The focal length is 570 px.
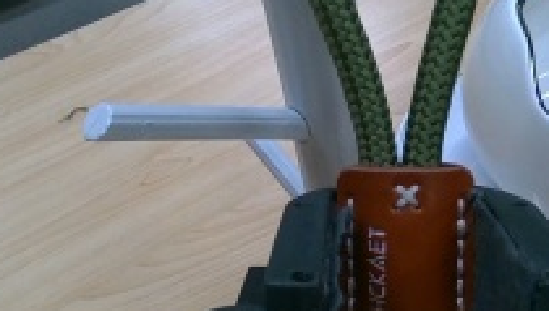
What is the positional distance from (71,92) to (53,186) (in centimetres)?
8.9

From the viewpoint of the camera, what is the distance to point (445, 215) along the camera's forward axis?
9.2 cm

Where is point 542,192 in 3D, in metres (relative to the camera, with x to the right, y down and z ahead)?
(0.107, 0.014, 0.215)

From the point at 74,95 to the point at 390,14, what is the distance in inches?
8.90

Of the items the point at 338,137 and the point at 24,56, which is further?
the point at 24,56

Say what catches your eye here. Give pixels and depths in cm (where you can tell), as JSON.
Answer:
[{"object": "side peg", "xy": [192, 124], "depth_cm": 11.4}, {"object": "keyring", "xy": [403, 270]}]

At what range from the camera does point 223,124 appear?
12.0 cm

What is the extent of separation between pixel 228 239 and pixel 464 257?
207 millimetres

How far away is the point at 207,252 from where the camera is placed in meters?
0.29

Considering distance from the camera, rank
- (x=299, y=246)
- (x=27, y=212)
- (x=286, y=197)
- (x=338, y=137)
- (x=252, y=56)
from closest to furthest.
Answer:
(x=299, y=246) → (x=338, y=137) → (x=286, y=197) → (x=27, y=212) → (x=252, y=56)

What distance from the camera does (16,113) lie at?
396 mm

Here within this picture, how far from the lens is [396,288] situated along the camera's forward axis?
9.3 cm

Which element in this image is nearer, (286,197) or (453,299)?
(453,299)

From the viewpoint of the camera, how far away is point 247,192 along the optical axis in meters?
0.31

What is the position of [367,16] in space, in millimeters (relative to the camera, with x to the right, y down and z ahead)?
(69, -100, 417)

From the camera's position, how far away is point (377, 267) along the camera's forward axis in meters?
0.09

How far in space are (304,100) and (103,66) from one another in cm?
31.7

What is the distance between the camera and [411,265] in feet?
0.30
